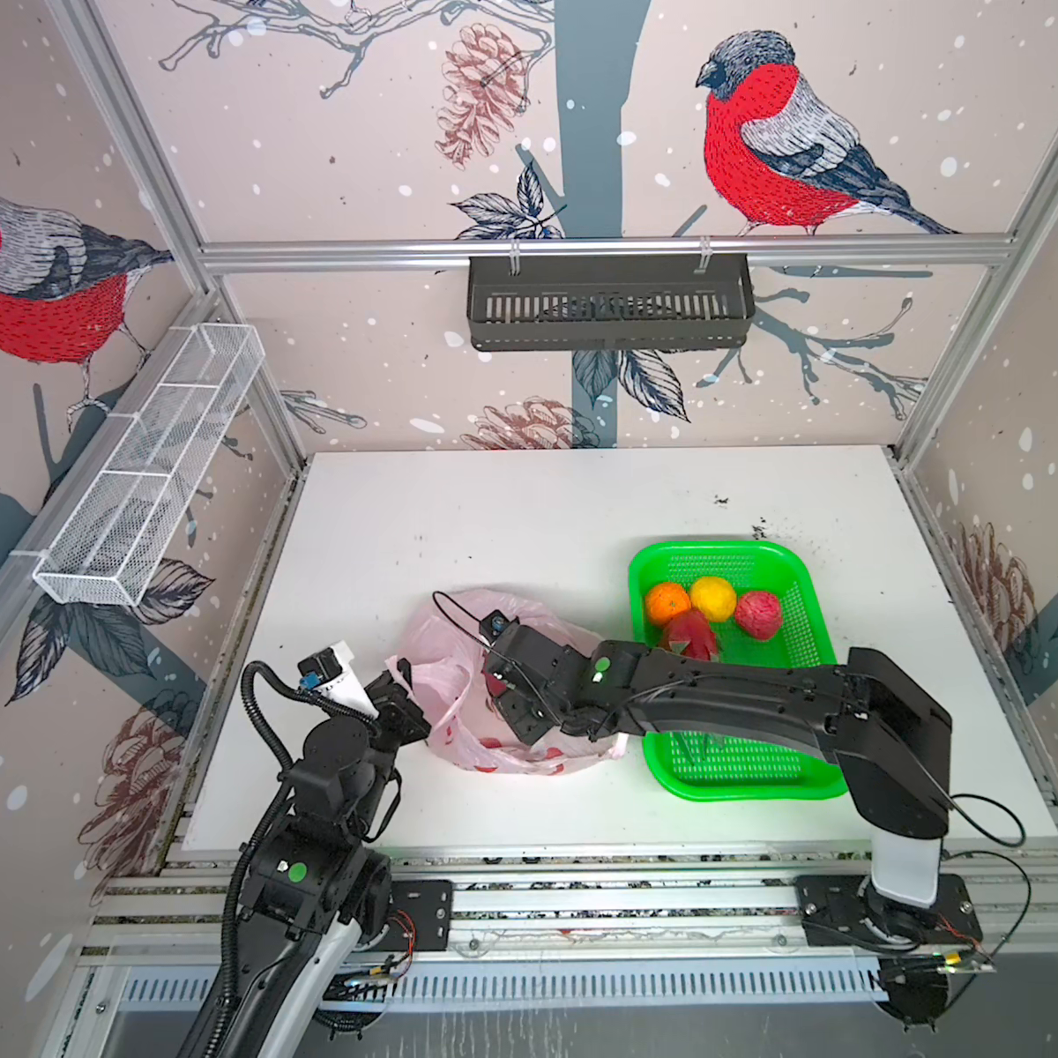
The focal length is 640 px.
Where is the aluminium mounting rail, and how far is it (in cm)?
(132, 910), 76.6 cm
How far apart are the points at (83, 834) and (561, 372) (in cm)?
93.6
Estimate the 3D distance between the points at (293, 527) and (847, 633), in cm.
95.2
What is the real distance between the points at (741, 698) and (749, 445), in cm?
85.0
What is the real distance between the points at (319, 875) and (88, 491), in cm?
48.6
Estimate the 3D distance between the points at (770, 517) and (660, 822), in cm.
56.1
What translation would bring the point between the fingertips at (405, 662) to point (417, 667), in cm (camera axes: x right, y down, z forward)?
1.4, 0.8, 0.5
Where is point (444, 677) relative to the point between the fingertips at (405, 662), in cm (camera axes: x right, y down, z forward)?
4.7, 2.0, 0.8
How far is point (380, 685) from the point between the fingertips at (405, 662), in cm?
7.7
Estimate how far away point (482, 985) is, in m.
0.707
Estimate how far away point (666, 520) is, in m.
1.156
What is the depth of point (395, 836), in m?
0.805
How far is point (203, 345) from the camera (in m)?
0.937
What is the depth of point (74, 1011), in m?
0.697
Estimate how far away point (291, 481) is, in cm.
128.2
